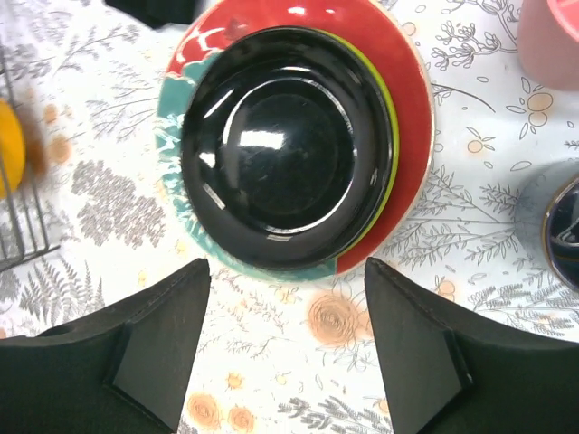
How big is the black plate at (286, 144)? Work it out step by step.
Real span ≈ 14.3 cm
Opposite edges: (287, 27), (287, 268)
Span in the image = 268 - 27 = 241 px
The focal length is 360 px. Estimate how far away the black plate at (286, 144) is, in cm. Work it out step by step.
Distance from the camera = focal length × real span / span in the image = 360 × 14.3 / 241 = 21.4 cm
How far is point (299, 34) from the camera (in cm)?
20.2
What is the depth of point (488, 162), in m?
0.226
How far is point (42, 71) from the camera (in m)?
0.370
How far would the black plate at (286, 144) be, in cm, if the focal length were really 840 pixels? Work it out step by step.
Distance from the camera = focal length × real span / span in the image = 840 × 14.3 / 241 = 49.8 cm
